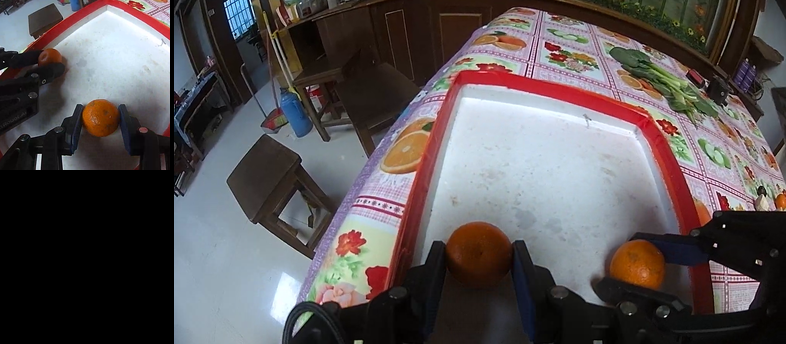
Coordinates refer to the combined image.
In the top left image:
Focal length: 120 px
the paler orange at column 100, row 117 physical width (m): 0.033
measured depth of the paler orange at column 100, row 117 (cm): 9.4
